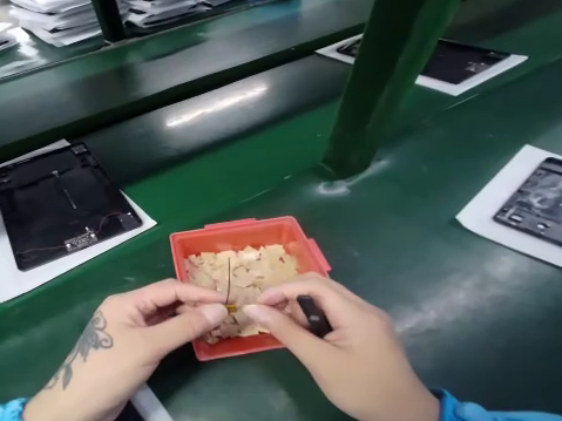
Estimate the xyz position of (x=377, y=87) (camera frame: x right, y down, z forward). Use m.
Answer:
(0.085, -0.149, 0.362)

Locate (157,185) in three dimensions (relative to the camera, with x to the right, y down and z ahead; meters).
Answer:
(-0.164, -0.042, 0.482)

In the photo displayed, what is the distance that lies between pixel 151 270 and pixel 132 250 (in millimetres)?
38

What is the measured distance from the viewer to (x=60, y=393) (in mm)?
200

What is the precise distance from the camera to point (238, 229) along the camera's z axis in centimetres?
37.3

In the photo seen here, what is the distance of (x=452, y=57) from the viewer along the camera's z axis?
0.757m

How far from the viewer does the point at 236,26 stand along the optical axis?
3.170ft

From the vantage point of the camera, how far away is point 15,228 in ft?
1.348

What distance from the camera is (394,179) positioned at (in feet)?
1.693

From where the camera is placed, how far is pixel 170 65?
0.881 meters

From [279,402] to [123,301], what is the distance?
18.9cm

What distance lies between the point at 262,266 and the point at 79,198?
10.53 inches

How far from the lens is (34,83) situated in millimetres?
661

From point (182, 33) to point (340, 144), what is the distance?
2.422ft

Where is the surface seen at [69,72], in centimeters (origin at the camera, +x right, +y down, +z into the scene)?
(-46.8, -41.5, 71.3)

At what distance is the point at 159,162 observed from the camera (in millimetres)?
514
